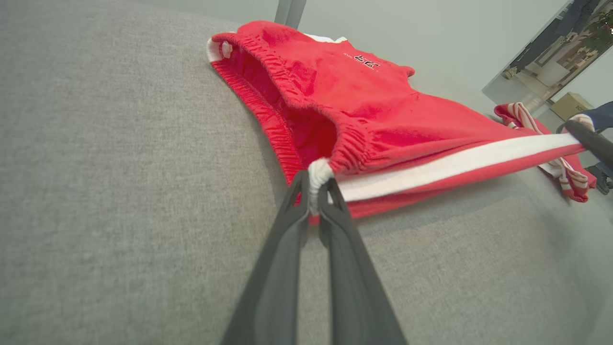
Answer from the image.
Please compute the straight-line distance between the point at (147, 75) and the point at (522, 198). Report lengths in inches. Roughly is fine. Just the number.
15

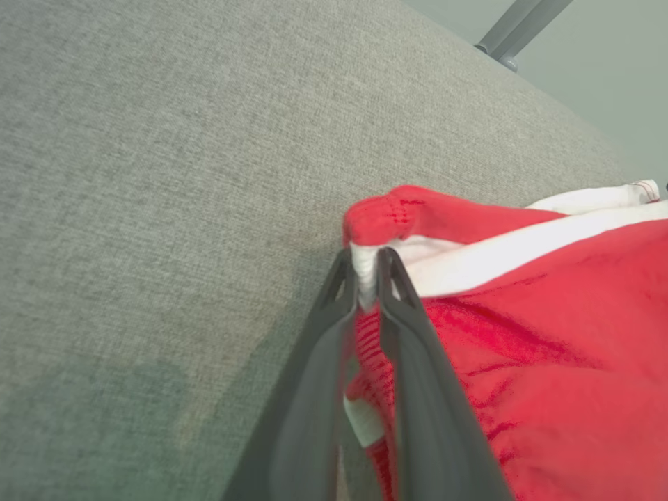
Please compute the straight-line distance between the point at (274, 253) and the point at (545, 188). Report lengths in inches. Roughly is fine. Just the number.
7

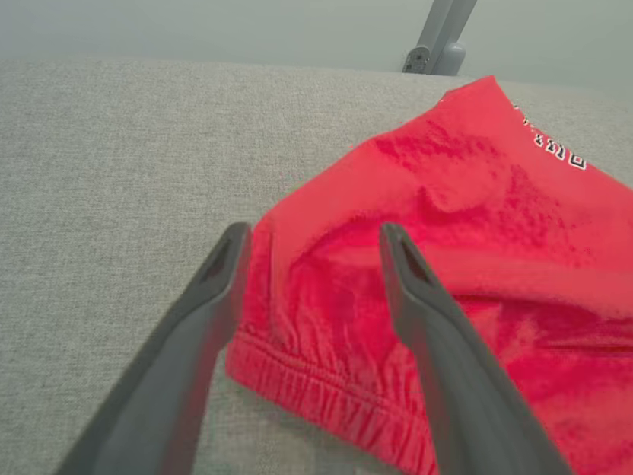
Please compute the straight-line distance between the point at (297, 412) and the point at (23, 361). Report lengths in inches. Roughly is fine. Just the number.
4

